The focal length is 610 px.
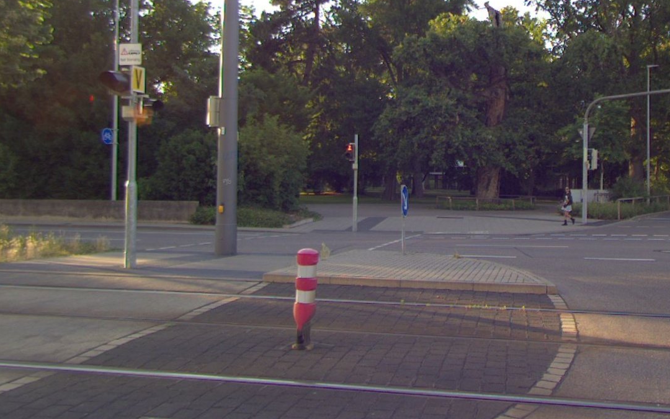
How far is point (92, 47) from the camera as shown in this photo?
1111 inches

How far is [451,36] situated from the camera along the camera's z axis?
35.5m

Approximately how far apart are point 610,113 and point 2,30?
2650 centimetres

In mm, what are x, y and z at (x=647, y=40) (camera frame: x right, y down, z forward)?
(19849, -10307, 35620)

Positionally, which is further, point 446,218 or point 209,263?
point 446,218

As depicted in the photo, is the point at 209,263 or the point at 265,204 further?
the point at 265,204

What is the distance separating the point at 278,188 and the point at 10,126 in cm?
1153

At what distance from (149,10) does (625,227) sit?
36.3 metres

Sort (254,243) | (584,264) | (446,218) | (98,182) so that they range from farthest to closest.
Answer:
(98,182), (446,218), (254,243), (584,264)

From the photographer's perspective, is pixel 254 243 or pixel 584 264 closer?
pixel 584 264

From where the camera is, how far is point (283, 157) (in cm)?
2724

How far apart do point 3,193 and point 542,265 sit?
2540 centimetres

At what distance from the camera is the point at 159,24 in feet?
159

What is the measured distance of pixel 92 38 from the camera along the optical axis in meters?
28.3

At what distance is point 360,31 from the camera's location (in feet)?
162

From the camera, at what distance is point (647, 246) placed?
13.8 meters

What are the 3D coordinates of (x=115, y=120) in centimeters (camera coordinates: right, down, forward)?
(-918, -371, 2782)

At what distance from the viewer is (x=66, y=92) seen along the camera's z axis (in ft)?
91.0

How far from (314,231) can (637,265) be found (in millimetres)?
12213

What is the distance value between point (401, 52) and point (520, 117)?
28.8ft

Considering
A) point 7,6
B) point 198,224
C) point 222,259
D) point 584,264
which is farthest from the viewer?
point 198,224

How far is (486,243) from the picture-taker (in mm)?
15349

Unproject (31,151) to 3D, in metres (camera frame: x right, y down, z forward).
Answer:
(-12.85, -2.50, 28.95)
